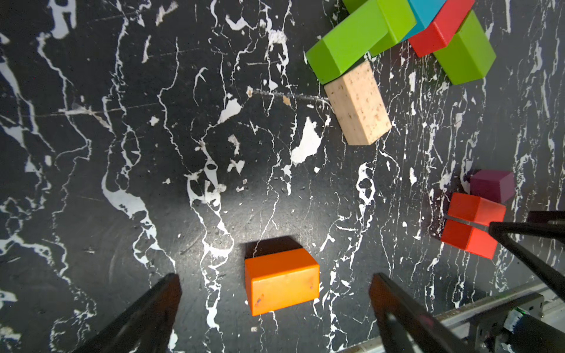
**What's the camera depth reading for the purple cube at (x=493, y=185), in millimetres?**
240 mm

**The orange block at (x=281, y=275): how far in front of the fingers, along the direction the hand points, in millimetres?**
41 mm

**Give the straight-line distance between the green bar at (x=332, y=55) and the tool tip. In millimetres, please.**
151 mm

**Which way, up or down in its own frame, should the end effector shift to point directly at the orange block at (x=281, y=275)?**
Down

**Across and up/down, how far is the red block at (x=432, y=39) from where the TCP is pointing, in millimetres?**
Right 152 mm, then up 110 mm

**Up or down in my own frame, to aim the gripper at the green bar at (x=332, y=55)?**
Up

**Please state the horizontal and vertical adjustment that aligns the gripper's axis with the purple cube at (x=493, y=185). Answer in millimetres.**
Right 265 mm, then down 33 mm

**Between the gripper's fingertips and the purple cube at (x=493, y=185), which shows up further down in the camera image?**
The gripper's fingertips

